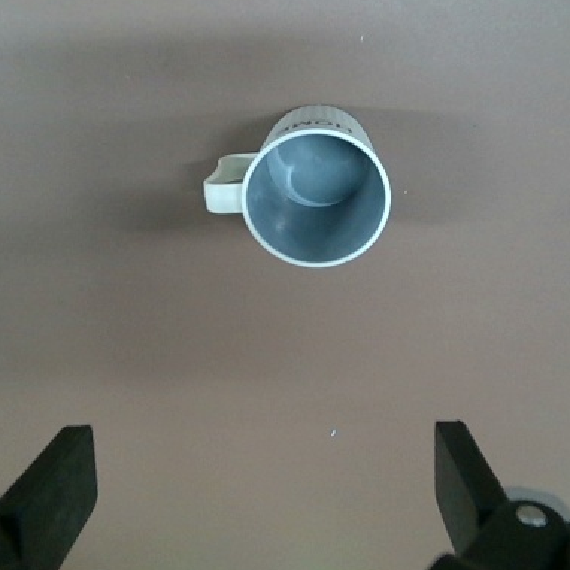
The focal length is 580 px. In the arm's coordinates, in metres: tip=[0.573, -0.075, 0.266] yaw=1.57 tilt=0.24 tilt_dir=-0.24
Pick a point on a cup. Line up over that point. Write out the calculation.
Cup: pixel (312, 193)
Spot straight below the gripper: (306, 177)
Gap right in the picture ≈ 0.004 m
Gap up in the picture ≈ -0.011 m
Picture right, in the arm's axes = (cos(yaw), sin(yaw)) = (cos(1.57), sin(1.57)) = (0.001, 1.000)
Picture up, in the arm's axes = (-sin(yaw), cos(yaw)) = (-1.000, 0.001)
Move = gap right × picture right + gap up × picture up = 0.004 × (0.001, 1.000) + (-0.011) × (-1.000, 0.001) = (0.011, 0.004) m
Goal = tip + move = (0.573, -0.075) + (0.011, 0.004) = (0.584, -0.071) m
Length of the move = √(0.011² + 0.004²) = 0.012 m
Lined up before the move (within 0.02 m)? 0.012 < 0.02, so yes
